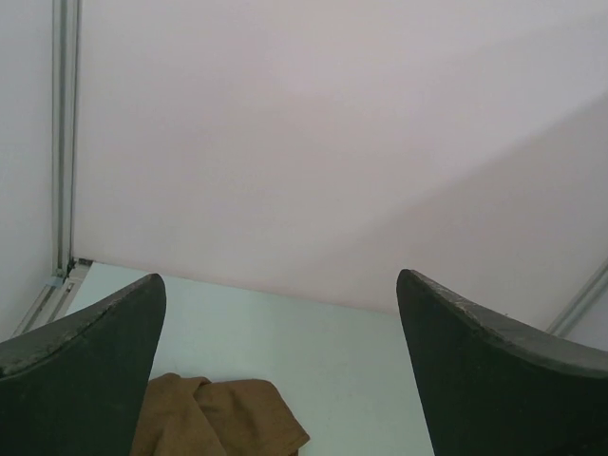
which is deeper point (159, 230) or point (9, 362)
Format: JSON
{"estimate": "point (159, 230)"}
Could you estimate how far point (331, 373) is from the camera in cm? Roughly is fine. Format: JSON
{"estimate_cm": 78}
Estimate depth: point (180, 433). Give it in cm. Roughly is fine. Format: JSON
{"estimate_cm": 51}
